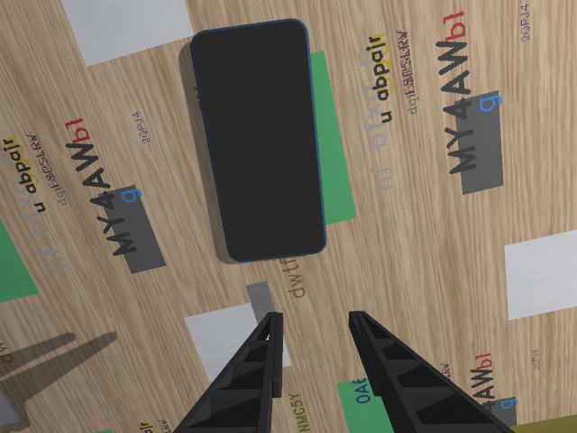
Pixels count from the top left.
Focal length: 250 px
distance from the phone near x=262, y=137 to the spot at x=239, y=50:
2.1 in
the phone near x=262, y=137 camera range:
6.7 in
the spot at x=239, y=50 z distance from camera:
6.2 in
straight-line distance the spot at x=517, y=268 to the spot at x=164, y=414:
13.1 in
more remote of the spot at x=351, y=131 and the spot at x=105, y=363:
the spot at x=105, y=363
